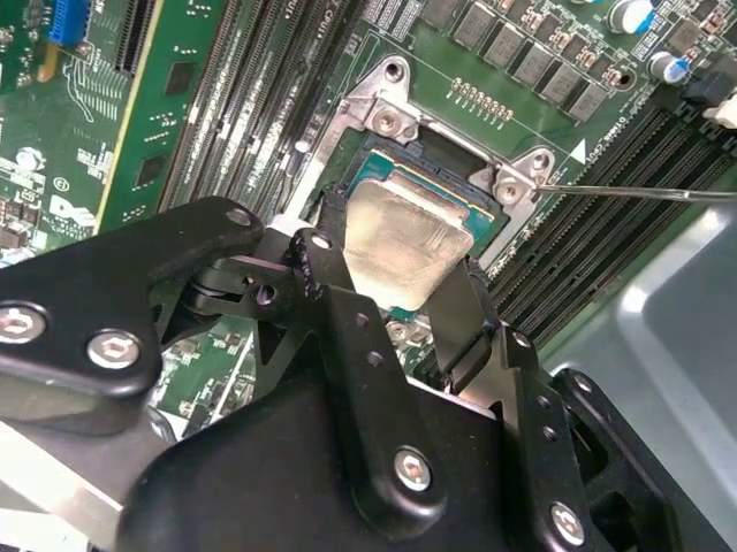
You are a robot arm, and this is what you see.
* **the cpu located at x=403, y=236 depth value (inches):** 5.7
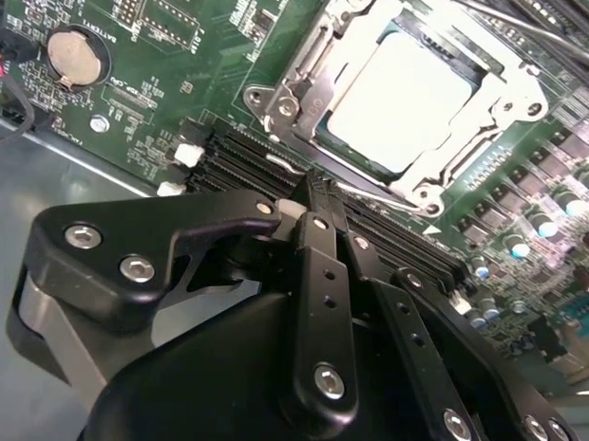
* **the cover located at x=315, y=82 depth value (inches):** 5.5
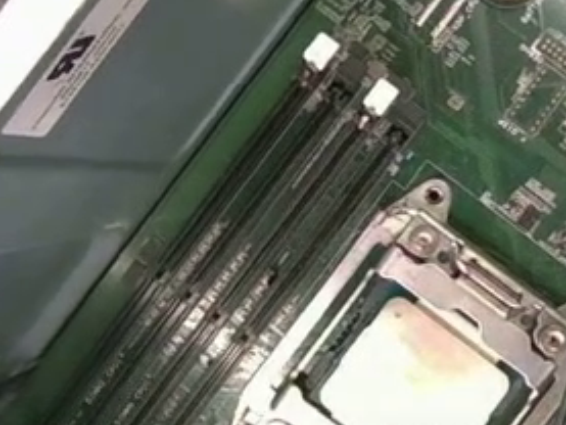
* **point x=231, y=166 depth value (inches):** 9.4
